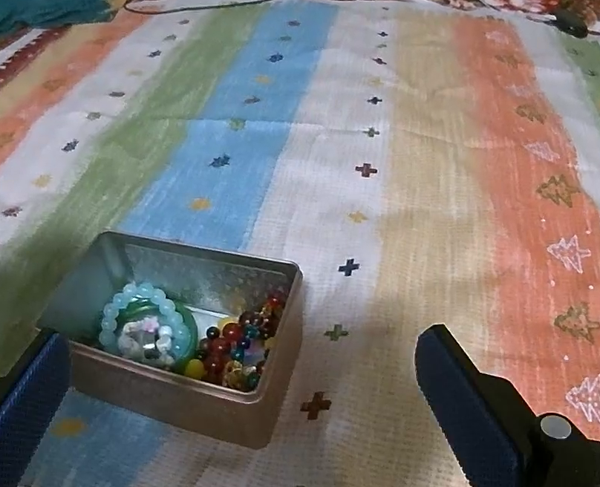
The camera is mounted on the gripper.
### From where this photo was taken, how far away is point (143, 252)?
292 millimeters

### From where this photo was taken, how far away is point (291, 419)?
257 millimeters

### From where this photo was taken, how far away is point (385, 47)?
594 millimeters

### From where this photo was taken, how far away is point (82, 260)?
270 millimeters

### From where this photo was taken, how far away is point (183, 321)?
310 millimeters

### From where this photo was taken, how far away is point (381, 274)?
334 millimeters

